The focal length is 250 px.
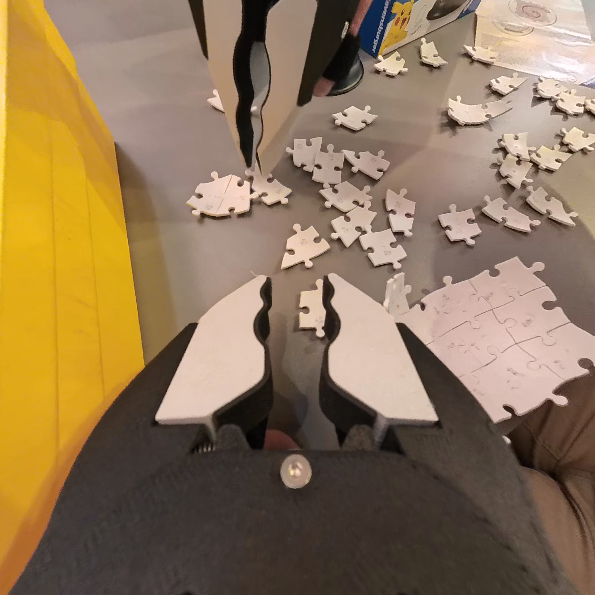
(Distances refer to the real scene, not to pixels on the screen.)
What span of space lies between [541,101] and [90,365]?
1.470 feet

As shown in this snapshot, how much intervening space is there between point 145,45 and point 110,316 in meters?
0.308

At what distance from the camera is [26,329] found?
67 millimetres

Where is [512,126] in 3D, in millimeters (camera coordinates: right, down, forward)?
(216, -171, 250)

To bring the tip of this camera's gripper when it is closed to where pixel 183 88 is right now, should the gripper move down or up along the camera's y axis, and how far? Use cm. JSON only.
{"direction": "up", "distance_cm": 19.0}

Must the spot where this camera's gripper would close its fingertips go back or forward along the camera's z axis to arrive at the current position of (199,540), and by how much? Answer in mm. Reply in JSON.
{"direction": "back", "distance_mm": 102}

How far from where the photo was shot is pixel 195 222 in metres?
0.189

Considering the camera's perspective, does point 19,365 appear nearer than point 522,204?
Yes

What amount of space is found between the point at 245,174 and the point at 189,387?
7.34 inches

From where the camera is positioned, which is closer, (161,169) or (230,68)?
(230,68)

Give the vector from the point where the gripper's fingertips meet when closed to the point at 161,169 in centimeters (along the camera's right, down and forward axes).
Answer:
(-11.1, -9.5, 6.1)

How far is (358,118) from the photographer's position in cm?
23.6

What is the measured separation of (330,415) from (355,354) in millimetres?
20

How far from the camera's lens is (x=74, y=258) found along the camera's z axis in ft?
0.332

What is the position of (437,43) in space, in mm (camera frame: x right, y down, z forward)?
(164, -298, 293)

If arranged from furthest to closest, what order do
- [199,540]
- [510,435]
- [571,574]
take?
[510,435] → [571,574] → [199,540]

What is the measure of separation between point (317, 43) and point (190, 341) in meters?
0.151

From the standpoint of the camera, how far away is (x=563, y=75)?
28.5cm

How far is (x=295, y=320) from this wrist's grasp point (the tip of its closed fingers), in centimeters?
3.6

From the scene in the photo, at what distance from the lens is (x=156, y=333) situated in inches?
6.26

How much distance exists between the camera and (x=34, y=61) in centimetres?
11.1

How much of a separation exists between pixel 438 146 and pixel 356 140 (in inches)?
3.09

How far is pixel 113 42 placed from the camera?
254mm

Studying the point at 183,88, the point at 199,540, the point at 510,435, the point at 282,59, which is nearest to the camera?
the point at 199,540

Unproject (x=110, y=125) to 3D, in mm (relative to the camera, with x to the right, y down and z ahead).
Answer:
(-161, -149, 216)

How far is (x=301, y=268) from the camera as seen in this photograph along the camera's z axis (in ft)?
0.595

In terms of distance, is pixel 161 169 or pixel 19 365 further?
pixel 161 169
